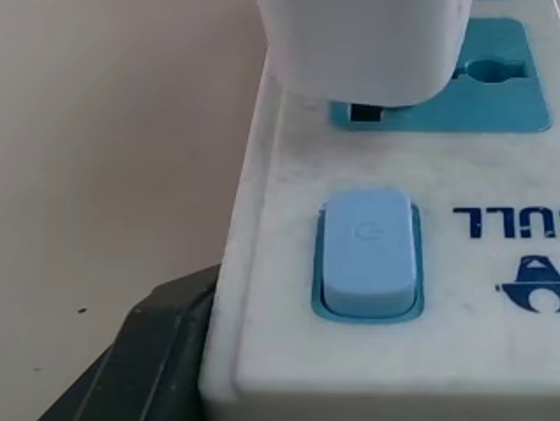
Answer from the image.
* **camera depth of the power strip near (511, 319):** 3 inches
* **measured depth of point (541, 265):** 3 inches
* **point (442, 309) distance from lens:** 3 inches
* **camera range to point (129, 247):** 5 inches
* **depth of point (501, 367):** 3 inches
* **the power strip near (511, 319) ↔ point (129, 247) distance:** 3 inches
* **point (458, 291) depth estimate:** 3 inches
